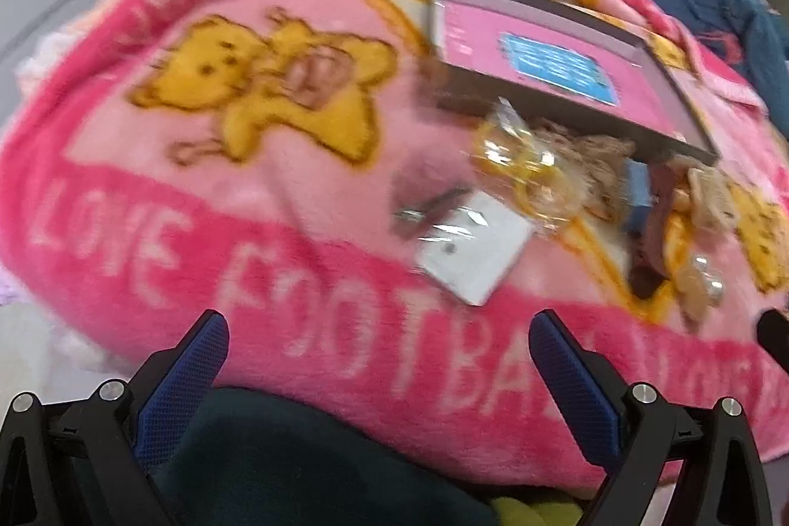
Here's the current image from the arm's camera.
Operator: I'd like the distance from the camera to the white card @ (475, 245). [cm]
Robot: 18.8 cm
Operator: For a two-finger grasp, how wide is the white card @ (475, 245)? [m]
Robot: 0.046 m
